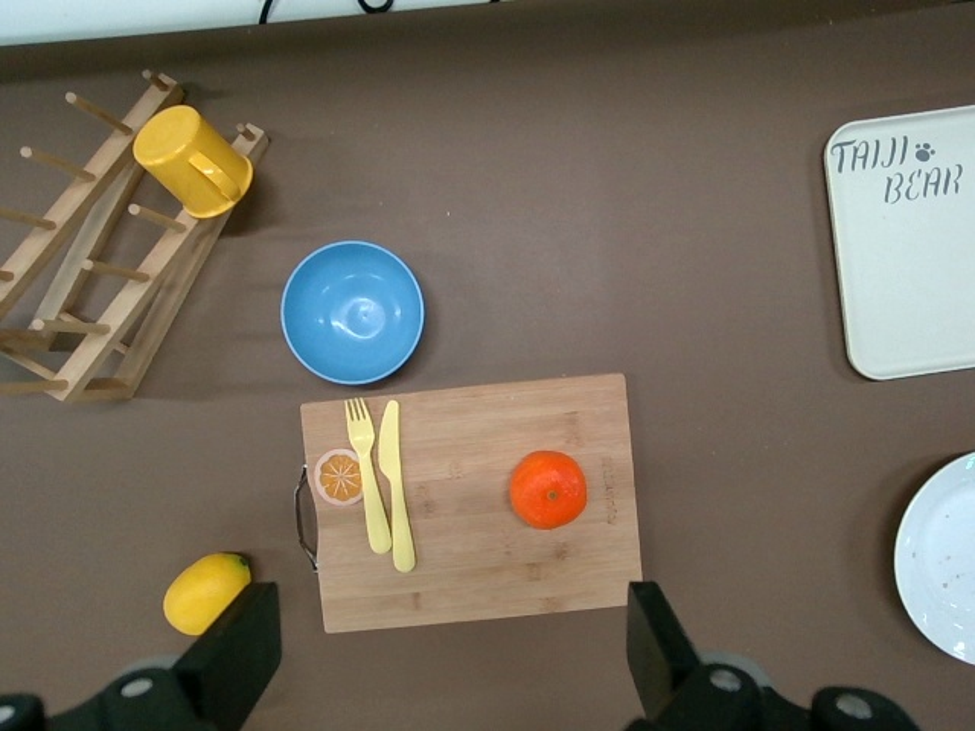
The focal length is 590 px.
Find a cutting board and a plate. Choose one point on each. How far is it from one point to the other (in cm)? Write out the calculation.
Cutting board: pixel (485, 567), depth ≈ 59.9 cm
Plate: pixel (936, 536), depth ≈ 60.3 cm
Offset across the image ≈ 46.5 cm
Depth offset = 60.3 - 59.9 = 0.4 cm
Distance = sqrt(offset across the image^2 + depth offset^2) = sqrt(46.5^2 + 0.4^2) = 46.5 cm
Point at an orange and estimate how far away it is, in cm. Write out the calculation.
Pixel: (546, 488)
Opposite edges: (547, 451), (547, 529)
Size in pixels = 529 - 451 = 78 px
Actual size ≈ 7.2 cm
Distance = focal length * actual size / size in pixels = 590 * 7.2 / 78 = 54.5 cm
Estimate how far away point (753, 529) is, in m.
0.613
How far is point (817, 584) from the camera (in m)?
0.614
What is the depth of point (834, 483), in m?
0.612
